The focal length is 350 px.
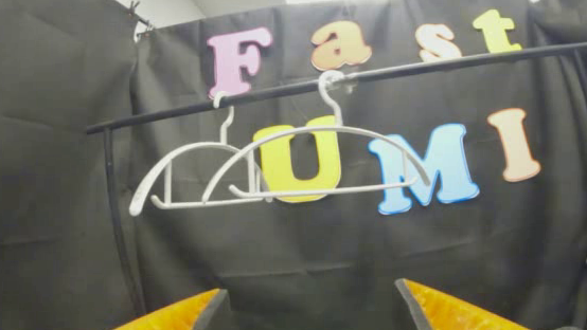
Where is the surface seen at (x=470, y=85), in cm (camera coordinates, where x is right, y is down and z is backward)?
(59.0, -28.6, -98.4)

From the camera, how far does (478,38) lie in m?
0.984

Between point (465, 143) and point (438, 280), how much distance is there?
0.496 metres

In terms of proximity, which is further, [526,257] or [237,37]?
[237,37]

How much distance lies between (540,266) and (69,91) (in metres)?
1.700

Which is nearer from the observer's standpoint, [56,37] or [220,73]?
[56,37]

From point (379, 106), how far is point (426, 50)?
0.956 ft

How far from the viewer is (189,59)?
1313 mm

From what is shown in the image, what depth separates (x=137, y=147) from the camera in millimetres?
1208

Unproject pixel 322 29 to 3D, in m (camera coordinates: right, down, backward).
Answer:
(0.111, -0.593, -1.204)

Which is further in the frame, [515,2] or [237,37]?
[237,37]

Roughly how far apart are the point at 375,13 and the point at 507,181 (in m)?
0.845

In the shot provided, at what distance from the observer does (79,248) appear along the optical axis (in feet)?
3.131

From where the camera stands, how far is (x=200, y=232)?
113.9 centimetres

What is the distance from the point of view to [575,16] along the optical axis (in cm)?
82.3

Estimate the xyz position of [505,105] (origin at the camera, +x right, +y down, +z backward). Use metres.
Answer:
(0.692, -0.200, -0.932)

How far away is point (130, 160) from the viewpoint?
1.212m

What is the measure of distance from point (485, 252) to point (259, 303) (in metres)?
0.739

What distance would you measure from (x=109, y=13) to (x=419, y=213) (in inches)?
60.48

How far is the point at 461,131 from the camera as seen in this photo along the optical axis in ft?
3.191

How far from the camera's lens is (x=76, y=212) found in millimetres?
974
